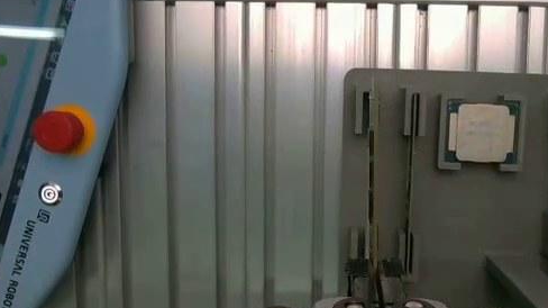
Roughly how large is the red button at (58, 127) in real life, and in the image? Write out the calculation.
Physical span ≈ 2.8 cm
Edge pixels: (58, 111), (58, 152)
Span in the image = 152 - 111 = 41 px
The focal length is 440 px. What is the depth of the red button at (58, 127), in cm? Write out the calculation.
Depth = focal length * physical span / span in the image = 440 * 2.8 / 41 = 30.0 cm
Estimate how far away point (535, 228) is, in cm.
35.0
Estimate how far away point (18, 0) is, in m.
0.315
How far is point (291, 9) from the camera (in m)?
0.349
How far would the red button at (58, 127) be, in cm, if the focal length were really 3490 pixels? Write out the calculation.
Depth = focal length * physical span / span in the image = 3490 * 2.8 / 41 = 238.3 cm
